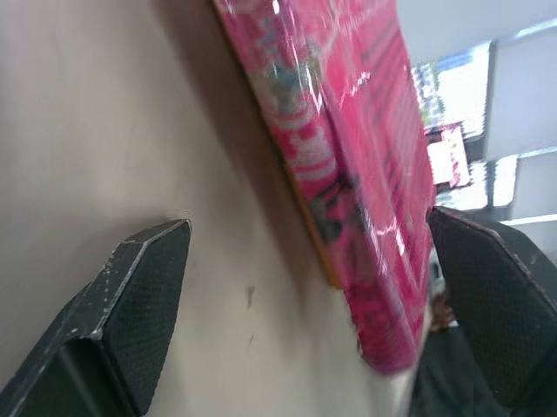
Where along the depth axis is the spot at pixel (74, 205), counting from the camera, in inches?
Approximately 3.0 in
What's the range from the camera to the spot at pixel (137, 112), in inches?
Approximately 3.7 in
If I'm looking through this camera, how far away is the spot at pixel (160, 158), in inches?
Approximately 3.9 in
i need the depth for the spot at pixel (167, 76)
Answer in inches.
Approximately 4.1 in
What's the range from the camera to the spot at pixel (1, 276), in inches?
Approximately 2.5 in
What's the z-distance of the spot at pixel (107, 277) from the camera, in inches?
Approximately 2.6 in
